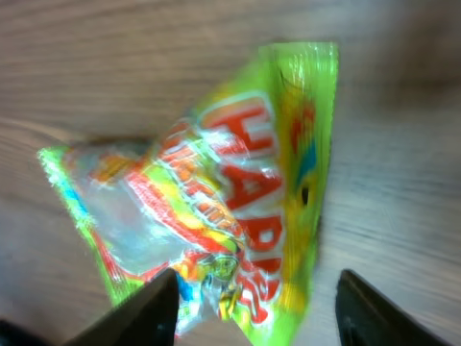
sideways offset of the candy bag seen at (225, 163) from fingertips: left 1.1 cm
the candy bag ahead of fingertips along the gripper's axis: 3.2 cm
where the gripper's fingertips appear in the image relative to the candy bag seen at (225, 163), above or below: below
